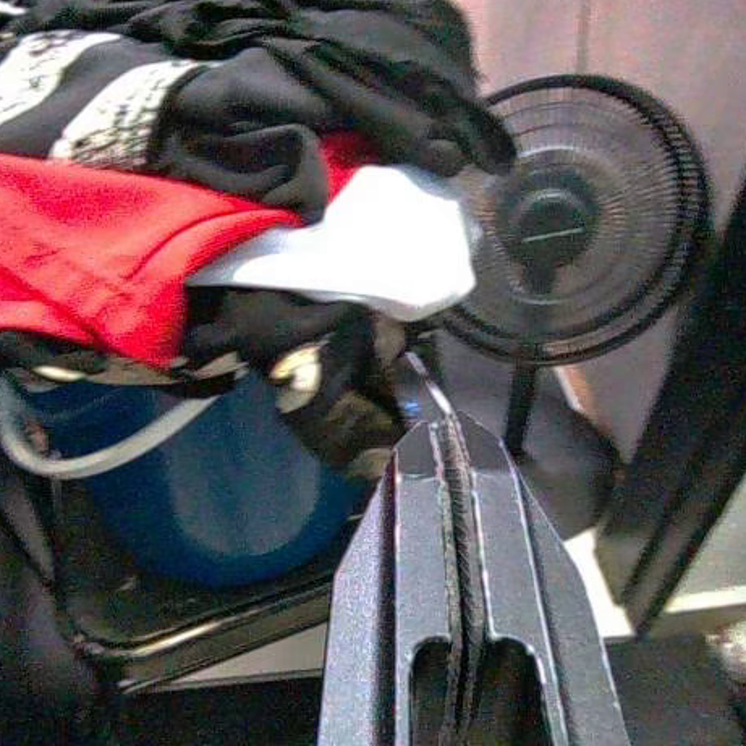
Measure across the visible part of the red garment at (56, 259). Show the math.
True size ~ 7.0 cm
Edge pixels: (42, 332), (76, 167)
Size in pixels = sqrt((76 - 42)**2 + (332 - 167)**2) = 168 px
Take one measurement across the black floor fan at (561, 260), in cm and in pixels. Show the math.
True size ~ 42.9 cm
Edge pixels: (509, 396), (628, 87)
Size in pixels = sqrt((628 - 509)**2 + (396 - 87)**2) = 331 px
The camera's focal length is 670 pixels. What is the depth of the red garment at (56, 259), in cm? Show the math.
Depth = focal length * true size / size in pixels = 670 * 7.0 / 168 = 27.9 cm
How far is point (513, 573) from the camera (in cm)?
7.4
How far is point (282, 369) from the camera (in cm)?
30.7
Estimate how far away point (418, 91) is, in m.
0.325
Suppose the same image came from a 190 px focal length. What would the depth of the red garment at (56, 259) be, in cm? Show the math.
Depth = focal length * true size / size in pixels = 190 * 7.0 / 168 = 7.9 cm
